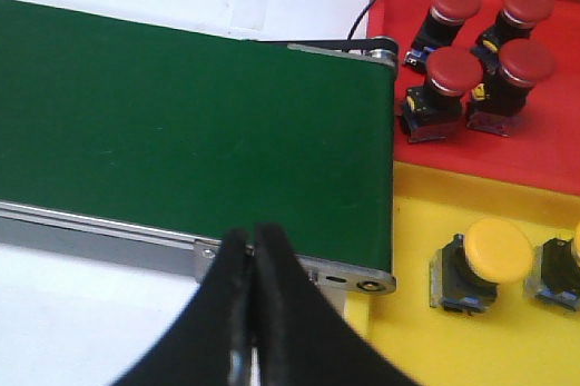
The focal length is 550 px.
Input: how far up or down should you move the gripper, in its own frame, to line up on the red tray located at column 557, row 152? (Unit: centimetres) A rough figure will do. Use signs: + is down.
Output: 10
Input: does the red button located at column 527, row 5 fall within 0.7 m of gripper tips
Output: yes
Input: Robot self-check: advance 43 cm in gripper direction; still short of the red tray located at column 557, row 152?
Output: no
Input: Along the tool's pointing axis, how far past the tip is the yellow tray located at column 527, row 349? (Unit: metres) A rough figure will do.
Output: 0.18
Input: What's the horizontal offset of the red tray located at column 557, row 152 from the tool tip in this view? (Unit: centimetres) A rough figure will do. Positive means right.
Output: 23
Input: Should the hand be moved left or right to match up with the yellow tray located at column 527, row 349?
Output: right
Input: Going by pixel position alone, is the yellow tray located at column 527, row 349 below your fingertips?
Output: yes
